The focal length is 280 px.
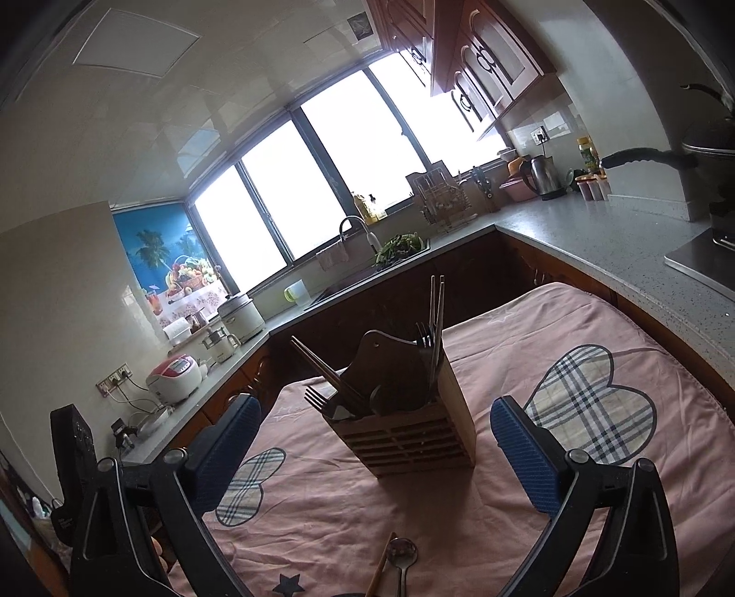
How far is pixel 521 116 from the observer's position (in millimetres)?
1117

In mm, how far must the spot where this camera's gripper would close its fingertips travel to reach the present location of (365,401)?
231

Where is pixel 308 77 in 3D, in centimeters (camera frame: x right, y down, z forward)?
(-48.0, -175.0, 149.6)

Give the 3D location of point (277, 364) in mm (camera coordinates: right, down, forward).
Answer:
(-586, 301, 1645)

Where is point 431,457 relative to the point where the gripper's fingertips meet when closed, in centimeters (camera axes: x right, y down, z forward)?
(6.7, 13.1, 17.1)

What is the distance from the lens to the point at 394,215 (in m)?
1.811

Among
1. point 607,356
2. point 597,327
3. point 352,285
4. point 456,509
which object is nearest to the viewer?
point 456,509

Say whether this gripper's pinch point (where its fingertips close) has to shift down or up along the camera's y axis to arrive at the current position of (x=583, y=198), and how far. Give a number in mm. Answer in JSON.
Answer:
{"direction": "up", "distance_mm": 508}

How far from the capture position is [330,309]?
154.0 cm

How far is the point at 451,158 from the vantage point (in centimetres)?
177.3

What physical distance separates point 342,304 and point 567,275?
1.129 meters

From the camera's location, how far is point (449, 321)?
1447 mm

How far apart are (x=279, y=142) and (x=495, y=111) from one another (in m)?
1.713

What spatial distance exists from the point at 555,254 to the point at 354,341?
46.52 inches

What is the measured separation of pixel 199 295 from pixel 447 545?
8.015 ft

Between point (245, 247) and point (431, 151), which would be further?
point (245, 247)

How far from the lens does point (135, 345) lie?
4.123ft

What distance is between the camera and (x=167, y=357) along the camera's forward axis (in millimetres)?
1455

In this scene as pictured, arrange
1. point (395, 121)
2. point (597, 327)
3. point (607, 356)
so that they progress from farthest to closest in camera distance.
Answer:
1. point (395, 121)
2. point (597, 327)
3. point (607, 356)

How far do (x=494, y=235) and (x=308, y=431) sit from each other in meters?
1.169

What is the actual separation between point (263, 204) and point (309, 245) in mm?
565

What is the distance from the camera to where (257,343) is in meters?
1.555

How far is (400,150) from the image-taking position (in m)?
1.828

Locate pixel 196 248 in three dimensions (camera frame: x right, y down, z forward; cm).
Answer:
(-162.4, -61.1, 218.6)

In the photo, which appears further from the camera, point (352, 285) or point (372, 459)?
point (352, 285)

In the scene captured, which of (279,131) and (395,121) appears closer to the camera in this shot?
(395,121)

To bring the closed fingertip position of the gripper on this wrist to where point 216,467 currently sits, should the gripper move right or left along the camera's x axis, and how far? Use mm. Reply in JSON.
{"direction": "left", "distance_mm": 51}
